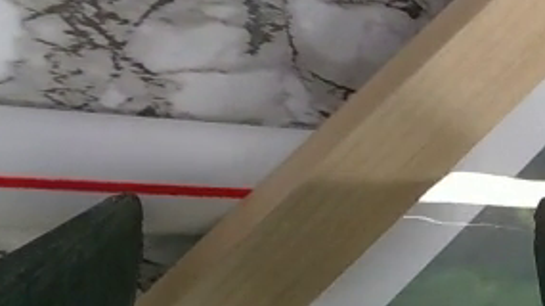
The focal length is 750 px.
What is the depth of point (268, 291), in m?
0.148
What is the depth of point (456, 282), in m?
0.177
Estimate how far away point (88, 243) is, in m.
0.120
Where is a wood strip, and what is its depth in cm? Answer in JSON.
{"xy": [532, 6], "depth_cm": 15.0}
